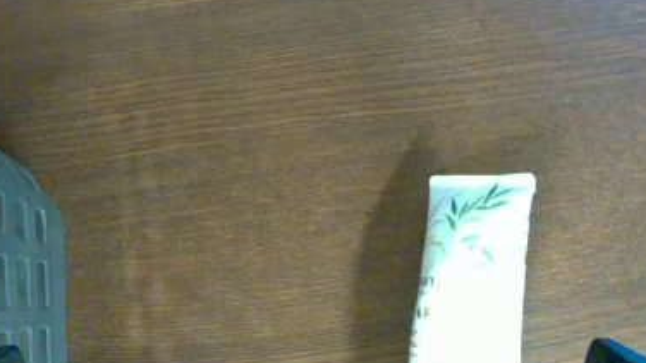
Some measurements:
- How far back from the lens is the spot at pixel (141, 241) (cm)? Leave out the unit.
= 36.9
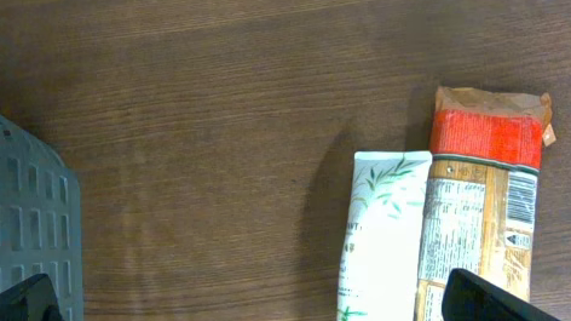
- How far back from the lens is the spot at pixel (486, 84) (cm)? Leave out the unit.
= 37.4
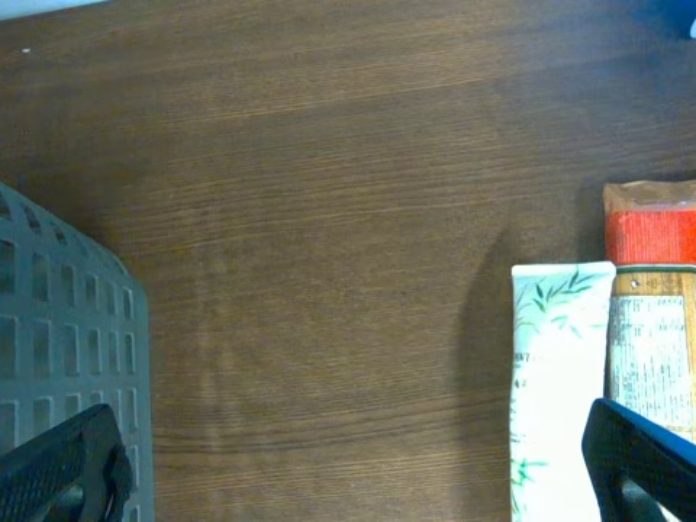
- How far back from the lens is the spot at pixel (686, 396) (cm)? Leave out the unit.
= 28.6
